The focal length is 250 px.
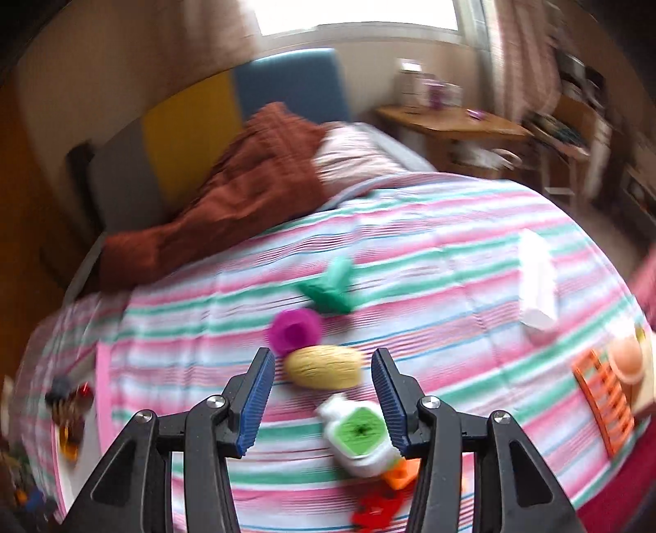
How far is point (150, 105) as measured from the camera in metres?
0.69

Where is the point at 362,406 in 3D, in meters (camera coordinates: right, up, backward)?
(0.031, -0.093, -0.178)

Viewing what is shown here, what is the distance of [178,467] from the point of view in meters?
0.18

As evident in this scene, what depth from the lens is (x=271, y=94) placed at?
66.3 cm

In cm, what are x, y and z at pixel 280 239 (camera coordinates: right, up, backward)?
(-6.8, 7.4, -39.5)

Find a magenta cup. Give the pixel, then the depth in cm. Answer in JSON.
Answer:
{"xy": [294, 331], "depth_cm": 24.8}

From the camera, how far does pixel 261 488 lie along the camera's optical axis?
167mm

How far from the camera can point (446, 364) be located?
0.715ft

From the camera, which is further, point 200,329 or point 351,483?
point 200,329

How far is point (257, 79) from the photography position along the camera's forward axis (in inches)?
24.66

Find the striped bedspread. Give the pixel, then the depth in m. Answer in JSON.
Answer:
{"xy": [431, 263], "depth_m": 0.305}

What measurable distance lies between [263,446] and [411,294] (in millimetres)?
228

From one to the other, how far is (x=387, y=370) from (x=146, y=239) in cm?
46.7

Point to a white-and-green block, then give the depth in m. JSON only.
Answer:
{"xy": [361, 435], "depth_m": 0.157}

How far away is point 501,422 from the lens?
6.1cm

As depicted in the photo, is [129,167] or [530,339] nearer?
[530,339]

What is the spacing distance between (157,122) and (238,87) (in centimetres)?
33.3

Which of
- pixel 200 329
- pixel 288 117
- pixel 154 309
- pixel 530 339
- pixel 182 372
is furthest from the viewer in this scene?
pixel 288 117

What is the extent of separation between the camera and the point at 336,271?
0.28 metres

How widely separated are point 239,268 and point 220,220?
0.09m
